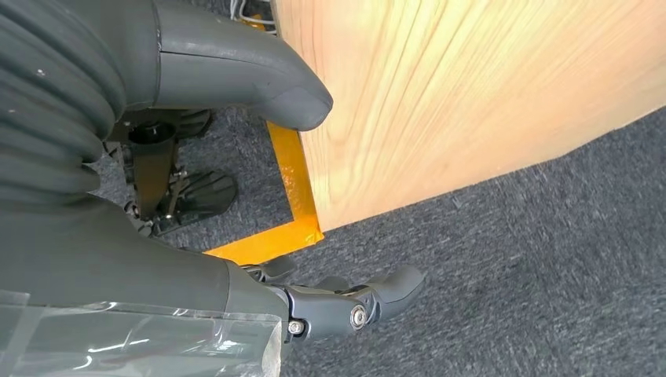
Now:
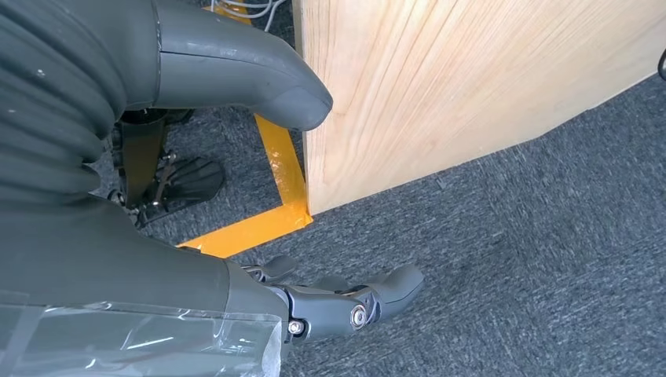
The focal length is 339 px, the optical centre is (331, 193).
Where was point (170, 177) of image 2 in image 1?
[184, 191]
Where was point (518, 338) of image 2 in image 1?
[537, 368]
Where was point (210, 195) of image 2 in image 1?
[222, 208]
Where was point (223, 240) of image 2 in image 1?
[234, 254]
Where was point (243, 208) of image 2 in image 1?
[254, 223]
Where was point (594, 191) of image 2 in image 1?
[621, 214]
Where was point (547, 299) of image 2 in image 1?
[568, 328]
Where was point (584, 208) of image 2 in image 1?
[611, 232]
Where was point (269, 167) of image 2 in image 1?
[282, 182]
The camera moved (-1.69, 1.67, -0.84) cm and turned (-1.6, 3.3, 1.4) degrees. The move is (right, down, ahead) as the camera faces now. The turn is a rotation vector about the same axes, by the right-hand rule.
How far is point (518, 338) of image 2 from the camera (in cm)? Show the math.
In image 1: (537, 368)
Lens distortion: small
Corrected for the turn = (537, 368) rotated by (1.6, -3.3, -1.4) degrees = (512, 346)
Parallax in y = 346 − 338 = 8 px, too small to triangulate
Depth by eye ≈ 75.6 cm
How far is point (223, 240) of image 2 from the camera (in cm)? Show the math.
In image 1: (234, 254)
Lens distortion: small
Corrected for the turn = (234, 254) rotated by (1.6, -3.3, -1.4) degrees = (214, 248)
Parallax in x = 214 − 223 = -9 px, too small to triangulate
Depth by eye ≈ 75.0 cm
